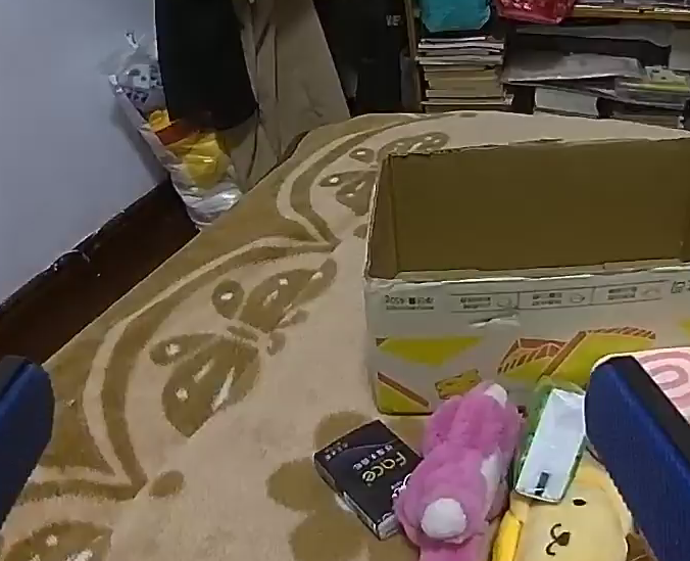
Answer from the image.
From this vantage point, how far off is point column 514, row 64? Point column 514, row 64 sits about 131.1 cm away.
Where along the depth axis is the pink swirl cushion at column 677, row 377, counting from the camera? It's roughly 32.1 cm from the lens.
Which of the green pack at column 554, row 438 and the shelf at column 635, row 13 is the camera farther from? My answer is the shelf.
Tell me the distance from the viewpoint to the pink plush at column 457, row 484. Maybe 27.1 cm.
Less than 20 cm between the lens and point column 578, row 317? No
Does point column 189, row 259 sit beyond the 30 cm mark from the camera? Yes
